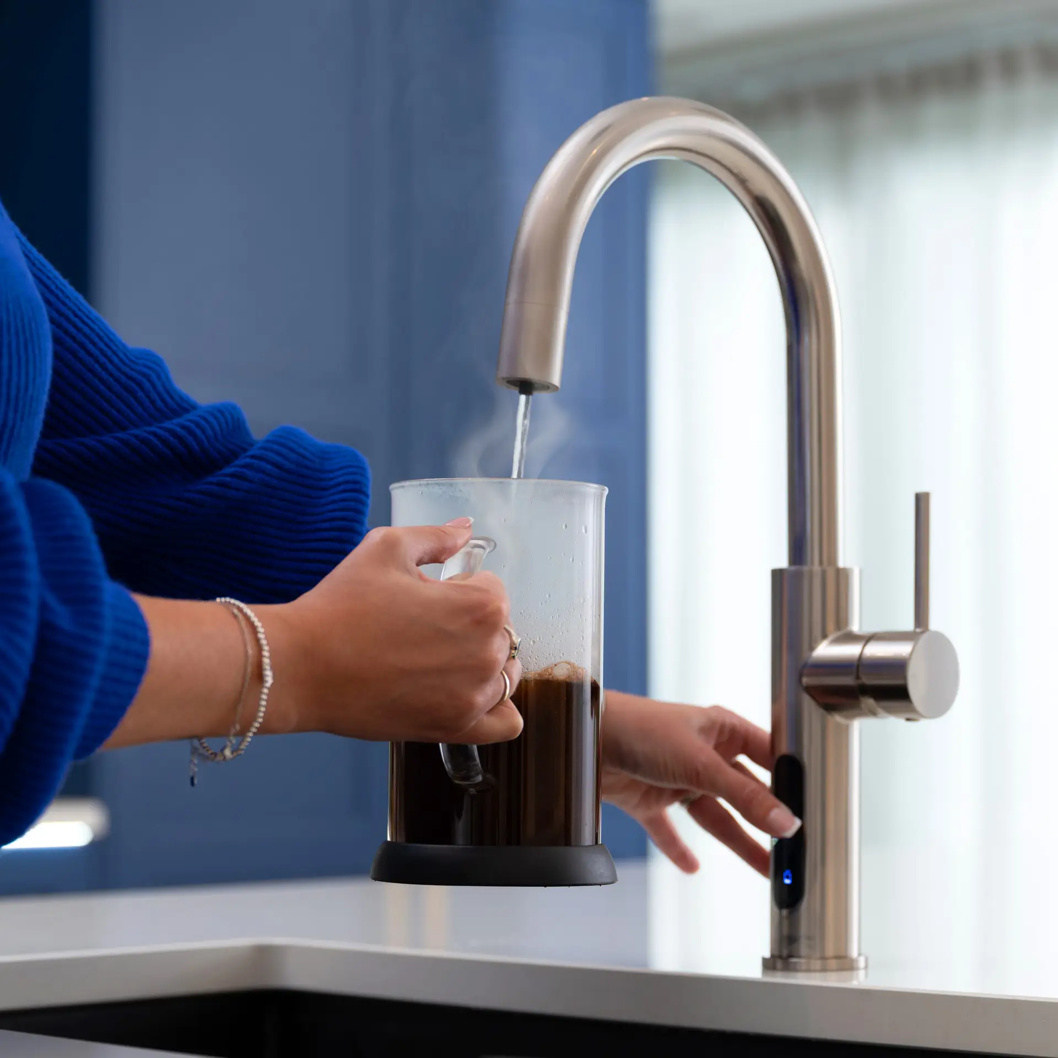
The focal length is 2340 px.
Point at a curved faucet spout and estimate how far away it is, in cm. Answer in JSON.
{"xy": [780, 236], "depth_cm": 111.6}
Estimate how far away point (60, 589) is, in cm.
86.5
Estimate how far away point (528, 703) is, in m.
0.982
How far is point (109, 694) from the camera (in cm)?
86.6
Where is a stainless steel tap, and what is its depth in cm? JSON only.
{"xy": [814, 503], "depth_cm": 110.2}
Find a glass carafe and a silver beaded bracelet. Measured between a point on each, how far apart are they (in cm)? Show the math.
Glass carafe: pixel (547, 697), depth ≈ 98.4 cm
Silver beaded bracelet: pixel (262, 701), depth ≈ 90.0 cm
Gap across the image ≈ 11.0 cm
Depth gap = 98.4 − 90.0 = 8.4 cm
Distance = √(gap across the image² + depth gap²) = √(11.0² + 8.4²) = 13.8 cm
